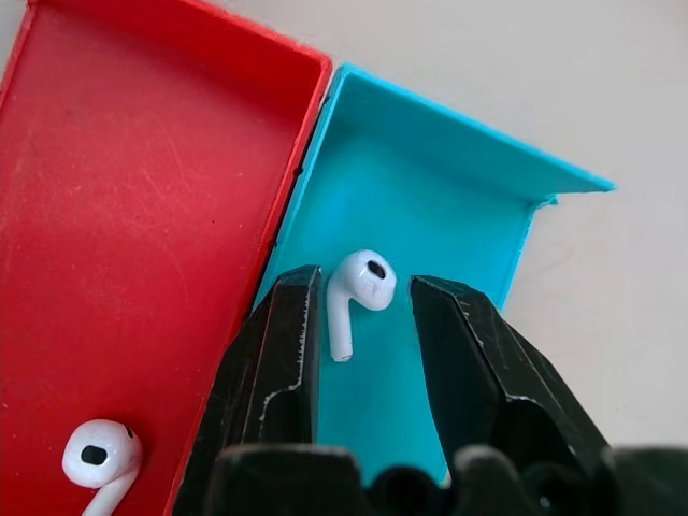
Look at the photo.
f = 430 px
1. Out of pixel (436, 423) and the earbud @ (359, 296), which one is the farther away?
the earbud @ (359, 296)
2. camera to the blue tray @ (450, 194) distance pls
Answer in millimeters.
127mm
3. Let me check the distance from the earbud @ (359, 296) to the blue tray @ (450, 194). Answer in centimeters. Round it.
4cm
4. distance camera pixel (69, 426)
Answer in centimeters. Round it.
11cm
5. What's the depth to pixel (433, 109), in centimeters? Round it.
9cm
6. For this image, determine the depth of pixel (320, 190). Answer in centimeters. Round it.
12cm
